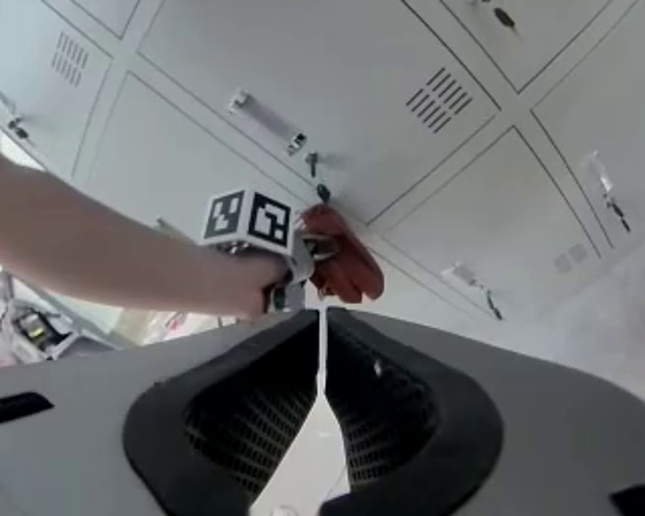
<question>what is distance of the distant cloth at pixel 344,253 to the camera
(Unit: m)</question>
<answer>Close to 0.437 metres.</answer>
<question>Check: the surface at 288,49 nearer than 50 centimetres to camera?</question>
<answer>Yes.</answer>
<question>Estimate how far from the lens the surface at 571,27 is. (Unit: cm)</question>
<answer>24.7 centimetres or so.</answer>
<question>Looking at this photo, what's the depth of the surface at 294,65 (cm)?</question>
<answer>It's about 31.1 centimetres away.</answer>
